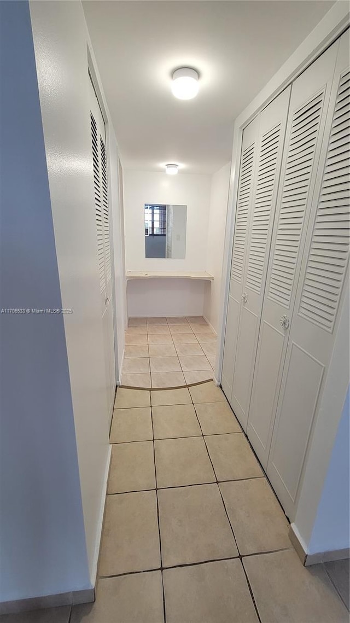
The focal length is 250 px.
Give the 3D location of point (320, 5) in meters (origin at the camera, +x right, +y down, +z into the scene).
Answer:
(0.58, -1.22, 0.99)

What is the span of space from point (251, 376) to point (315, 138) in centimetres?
140

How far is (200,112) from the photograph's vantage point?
1854 mm

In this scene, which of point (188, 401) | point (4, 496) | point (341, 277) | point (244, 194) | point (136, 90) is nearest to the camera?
point (4, 496)

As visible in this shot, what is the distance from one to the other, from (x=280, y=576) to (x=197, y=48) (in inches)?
98.9

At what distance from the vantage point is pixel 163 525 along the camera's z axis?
129 centimetres

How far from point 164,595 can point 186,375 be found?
1.71m

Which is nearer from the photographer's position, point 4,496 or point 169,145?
point 4,496

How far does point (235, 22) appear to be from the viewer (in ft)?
3.56

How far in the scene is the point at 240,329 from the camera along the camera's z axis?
6.43ft

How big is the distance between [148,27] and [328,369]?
1.68 metres

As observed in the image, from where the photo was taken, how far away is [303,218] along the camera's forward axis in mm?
1211

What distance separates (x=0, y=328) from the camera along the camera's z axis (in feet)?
2.21

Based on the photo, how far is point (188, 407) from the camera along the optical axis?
85.4 inches

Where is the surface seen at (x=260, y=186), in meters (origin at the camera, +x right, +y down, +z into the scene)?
(0.56, -0.83, 1.65)

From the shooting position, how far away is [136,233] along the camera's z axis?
3939 millimetres

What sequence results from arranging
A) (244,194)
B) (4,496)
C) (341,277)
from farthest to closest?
(244,194)
(341,277)
(4,496)

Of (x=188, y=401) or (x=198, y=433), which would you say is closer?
(x=198, y=433)

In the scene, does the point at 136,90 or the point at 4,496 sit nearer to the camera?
the point at 4,496

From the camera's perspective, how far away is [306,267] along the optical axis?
3.90 ft

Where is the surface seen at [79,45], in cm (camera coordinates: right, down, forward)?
(-36, -102, 95)

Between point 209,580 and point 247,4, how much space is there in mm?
2410

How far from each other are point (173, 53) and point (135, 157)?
188 cm
